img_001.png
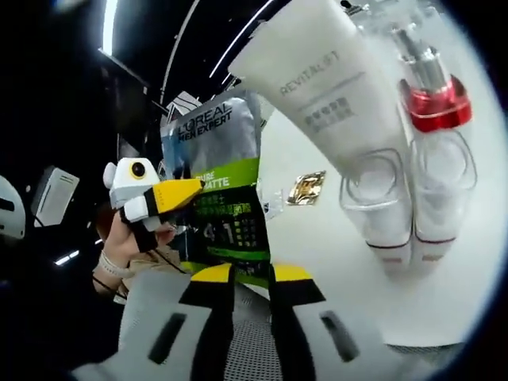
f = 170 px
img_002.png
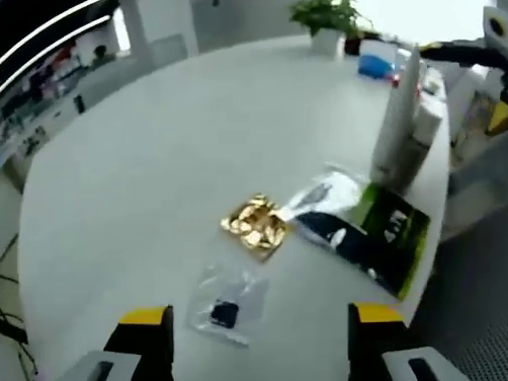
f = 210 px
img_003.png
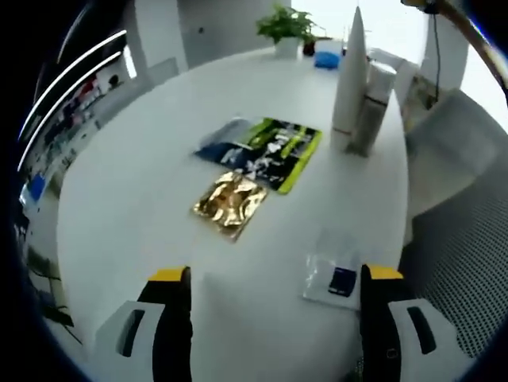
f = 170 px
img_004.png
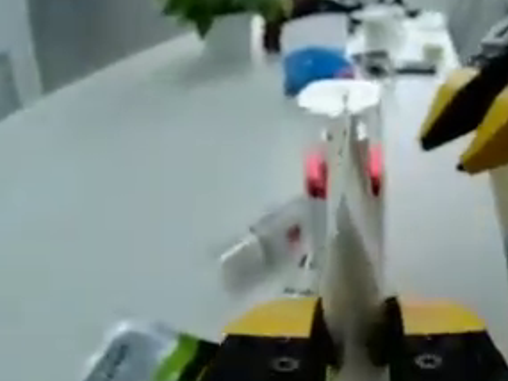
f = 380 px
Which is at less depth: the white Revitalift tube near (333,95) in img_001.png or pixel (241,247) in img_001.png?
The white Revitalift tube near (333,95) in img_001.png

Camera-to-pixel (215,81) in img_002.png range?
About 56.4 centimetres

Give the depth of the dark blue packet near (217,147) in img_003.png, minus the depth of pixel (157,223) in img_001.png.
5.8 centimetres

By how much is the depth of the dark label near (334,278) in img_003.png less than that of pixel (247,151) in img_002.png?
18.8 centimetres

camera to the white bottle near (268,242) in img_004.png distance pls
About 30.9 centimetres

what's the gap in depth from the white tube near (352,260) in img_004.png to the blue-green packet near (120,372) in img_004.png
About 15.2 centimetres

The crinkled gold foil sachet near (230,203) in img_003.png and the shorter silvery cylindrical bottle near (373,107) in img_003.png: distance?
About 18.6 centimetres

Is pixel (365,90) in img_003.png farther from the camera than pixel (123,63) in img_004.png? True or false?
False

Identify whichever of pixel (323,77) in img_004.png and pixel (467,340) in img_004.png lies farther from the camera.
Pixel (323,77) in img_004.png

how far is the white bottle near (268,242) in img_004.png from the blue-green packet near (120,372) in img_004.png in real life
About 16.0 centimetres

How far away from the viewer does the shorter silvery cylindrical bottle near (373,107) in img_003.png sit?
About 13.9 centimetres

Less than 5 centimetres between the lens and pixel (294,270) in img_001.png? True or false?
False

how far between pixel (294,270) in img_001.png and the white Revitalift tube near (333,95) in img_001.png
About 9.4 centimetres

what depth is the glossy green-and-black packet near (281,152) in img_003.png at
About 20.3 centimetres

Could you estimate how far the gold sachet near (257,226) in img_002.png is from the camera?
About 21.8 centimetres

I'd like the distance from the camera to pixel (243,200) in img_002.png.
About 24.5 centimetres

